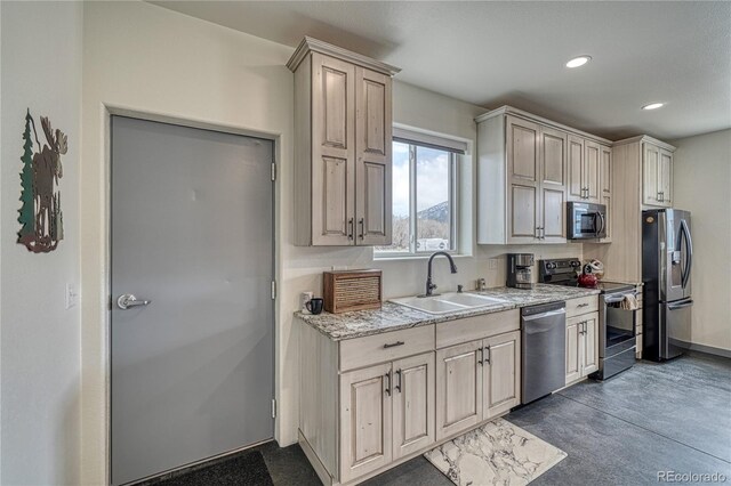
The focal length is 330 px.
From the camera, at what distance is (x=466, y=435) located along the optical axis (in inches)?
89.7

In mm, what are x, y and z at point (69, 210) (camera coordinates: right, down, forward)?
(-1377, -151, 1521)

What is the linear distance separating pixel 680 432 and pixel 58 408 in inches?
144

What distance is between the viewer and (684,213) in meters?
3.88

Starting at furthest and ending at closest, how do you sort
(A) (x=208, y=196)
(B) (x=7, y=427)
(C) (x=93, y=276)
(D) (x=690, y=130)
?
(D) (x=690, y=130) → (A) (x=208, y=196) → (C) (x=93, y=276) → (B) (x=7, y=427)

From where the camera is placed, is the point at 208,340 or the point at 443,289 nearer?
the point at 208,340

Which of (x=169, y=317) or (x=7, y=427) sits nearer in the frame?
(x=7, y=427)

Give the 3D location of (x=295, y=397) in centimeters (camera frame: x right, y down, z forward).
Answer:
(-48, 105, 222)

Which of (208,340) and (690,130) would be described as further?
(690,130)

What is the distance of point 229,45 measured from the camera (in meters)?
2.02

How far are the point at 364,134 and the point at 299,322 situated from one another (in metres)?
1.32

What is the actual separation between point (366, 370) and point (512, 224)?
6.49 ft

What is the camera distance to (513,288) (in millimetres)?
3248

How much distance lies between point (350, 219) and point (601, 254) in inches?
143

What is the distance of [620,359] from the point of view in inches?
131

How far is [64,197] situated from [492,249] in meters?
3.20

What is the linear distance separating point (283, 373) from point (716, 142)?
17.8ft

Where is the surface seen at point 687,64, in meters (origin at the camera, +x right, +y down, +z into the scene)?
(2.38, -1.32, 2.42)

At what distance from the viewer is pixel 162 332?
6.28 ft

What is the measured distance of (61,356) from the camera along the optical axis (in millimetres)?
1380

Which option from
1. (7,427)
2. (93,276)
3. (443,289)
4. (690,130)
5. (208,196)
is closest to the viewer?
(7,427)

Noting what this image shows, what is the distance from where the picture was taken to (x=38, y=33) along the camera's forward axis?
1.16 meters

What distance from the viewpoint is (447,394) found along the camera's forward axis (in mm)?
2105
